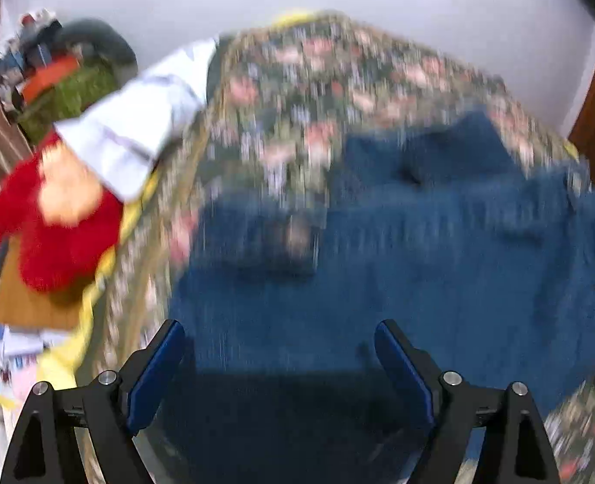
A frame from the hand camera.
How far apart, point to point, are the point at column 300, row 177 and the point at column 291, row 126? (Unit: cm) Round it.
Around 12 centimetres.
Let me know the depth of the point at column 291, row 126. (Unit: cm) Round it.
Around 33 centimetres.
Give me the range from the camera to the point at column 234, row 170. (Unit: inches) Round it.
Around 10 inches.
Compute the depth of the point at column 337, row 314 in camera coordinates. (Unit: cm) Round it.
Around 17 centimetres.
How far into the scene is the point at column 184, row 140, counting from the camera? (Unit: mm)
Around 305 millimetres.
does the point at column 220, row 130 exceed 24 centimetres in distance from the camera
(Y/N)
Y.
